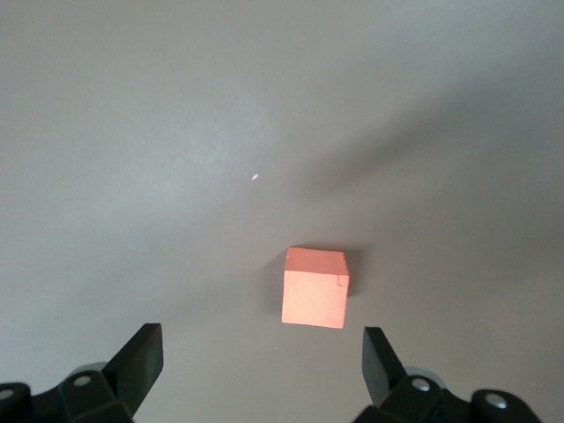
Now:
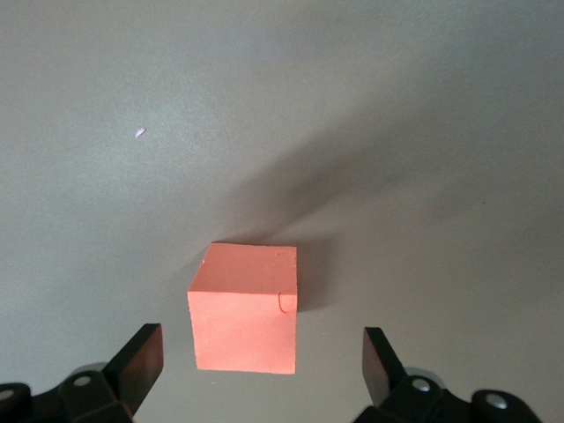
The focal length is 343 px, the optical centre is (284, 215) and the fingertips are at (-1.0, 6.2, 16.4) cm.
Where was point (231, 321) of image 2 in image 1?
[308, 290]
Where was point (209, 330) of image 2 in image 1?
[293, 296]
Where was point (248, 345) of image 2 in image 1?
[316, 307]
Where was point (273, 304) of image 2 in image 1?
[334, 280]
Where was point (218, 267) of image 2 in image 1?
[298, 259]
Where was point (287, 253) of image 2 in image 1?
[338, 255]
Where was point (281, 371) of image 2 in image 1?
[334, 326]
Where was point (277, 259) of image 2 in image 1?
[332, 257]
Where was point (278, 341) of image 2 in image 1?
[334, 305]
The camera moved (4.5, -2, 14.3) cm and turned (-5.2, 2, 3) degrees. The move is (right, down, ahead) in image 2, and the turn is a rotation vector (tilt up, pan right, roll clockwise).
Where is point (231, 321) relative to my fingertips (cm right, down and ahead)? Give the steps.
In image 1: (308, 290)
Lens distortion: small
With the camera's turn undone = (308, 290) rotated by (5.2, -2, -3) degrees = (299, 257)
Parallax in x = 299 - 231 = 68 px
Pixels from centre = 299 - 284 = 15 px
Depth = (focal length * move right - pixels from centre * move ahead) / parallax = (343 * 4.5 - 15 * 14.3) / 68 = (1543.5 - 214.5) / 68 = 1329 / 68 = 19.5 cm
Right of the camera = (x - centre x) * depth / focal length = (231 - 284) * 19.5 / 343 = -3.0 cm
Down from the camera = (y - centre y) * depth / focal length = (321 - 215) * 19.5 / 343 = 6.0 cm
From the fingertips = (right, down, depth) - fingertips = (-3.0, 6.0, 19.5) - (-1.0, 6.2, 16.4) = (-2.0, -0.2, 3.1) cm
If I closed now, would that point be between the fingertips? no
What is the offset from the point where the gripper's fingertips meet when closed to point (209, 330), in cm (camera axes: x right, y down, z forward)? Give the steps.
In image 1: (293, 296)
Lens distortion: small
With the camera's turn undone = (293, 296) rotated by (5.2, -2, -3) degrees = (284, 263)
Parallax in x = 284 - 209 = 75 px
Pixels from centre = 284 - 284 = 0 px
Depth = (focal length * move right - pixels from centre * move ahead) / parallax = (343 * 4.5 - 0 * 14.3) / 75 = (1543.5 - 0) / 75 = 1543.5 / 75 = 20.6 cm
Right of the camera = (x - centre x) * depth / focal length = (209 - 284) * 20.6 / 343 = -4.5 cm
Down from the camera = (y - centre y) * depth / focal length = (330 - 215) * 20.6 / 343 = 6.9 cm
From the fingertips = (right, down, depth) - fingertips = (-4.5, 6.9, 20.6) - (-1.0, 6.2, 16.4) = (-3.5, 0.7, 4.2) cm
If I closed now, would that point be between the fingertips? no
